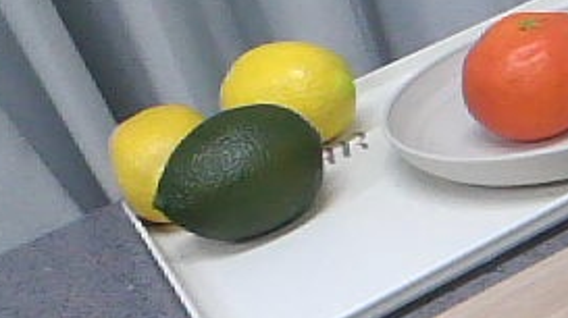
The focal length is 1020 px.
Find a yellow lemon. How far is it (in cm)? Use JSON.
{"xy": [302, 77], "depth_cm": 56.9}
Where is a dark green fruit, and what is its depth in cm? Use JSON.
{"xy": [242, 177], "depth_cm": 48.7}
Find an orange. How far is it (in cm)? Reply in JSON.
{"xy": [533, 73], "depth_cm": 48.3}
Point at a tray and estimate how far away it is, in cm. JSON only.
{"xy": [390, 233], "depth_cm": 48.1}
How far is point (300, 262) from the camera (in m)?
0.484
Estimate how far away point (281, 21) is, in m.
0.680
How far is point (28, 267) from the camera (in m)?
0.588
